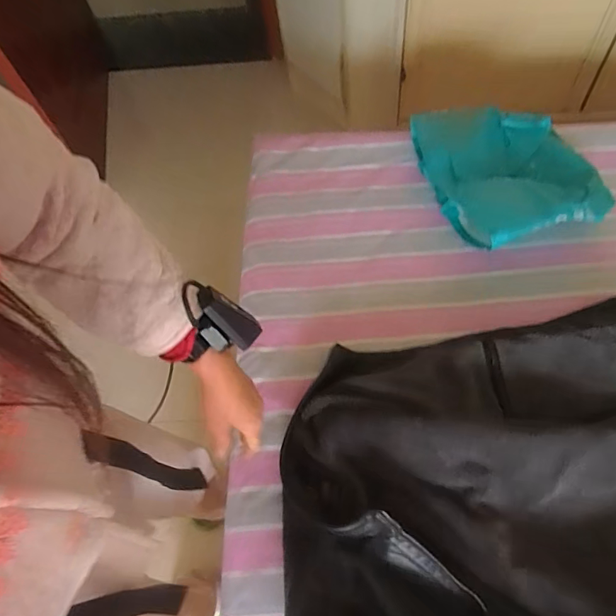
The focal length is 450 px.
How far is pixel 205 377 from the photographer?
1.608ft

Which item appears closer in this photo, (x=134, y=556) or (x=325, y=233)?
(x=134, y=556)

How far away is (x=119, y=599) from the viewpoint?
0.412 m

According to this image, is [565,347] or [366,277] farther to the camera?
[366,277]

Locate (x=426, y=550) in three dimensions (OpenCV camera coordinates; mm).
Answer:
(168, 343, 594)

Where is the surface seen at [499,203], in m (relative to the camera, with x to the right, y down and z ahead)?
(0.391, -0.207, 0.937)

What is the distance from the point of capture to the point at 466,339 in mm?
778

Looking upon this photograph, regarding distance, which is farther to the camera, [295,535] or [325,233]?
[325,233]

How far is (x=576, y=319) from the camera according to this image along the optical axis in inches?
31.49

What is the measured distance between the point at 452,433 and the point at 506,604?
24.7 centimetres

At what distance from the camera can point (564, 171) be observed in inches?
38.32

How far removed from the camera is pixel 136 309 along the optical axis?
1.348 feet

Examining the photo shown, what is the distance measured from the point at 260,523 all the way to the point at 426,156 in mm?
867

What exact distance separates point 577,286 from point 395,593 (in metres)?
0.660

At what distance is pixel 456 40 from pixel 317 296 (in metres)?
1.189

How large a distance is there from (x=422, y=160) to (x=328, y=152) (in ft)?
0.735

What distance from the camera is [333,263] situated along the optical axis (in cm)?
96.9

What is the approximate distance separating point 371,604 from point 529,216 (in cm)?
75.2

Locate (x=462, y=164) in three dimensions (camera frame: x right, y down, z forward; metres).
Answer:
(0.352, -0.317, 1.055)

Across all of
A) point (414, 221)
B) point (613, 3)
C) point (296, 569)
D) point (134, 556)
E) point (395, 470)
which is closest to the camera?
point (134, 556)

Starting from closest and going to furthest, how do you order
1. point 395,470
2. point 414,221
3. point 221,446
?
1. point 221,446
2. point 395,470
3. point 414,221

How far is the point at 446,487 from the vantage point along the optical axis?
2.152 feet

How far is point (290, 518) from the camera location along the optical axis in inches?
25.93
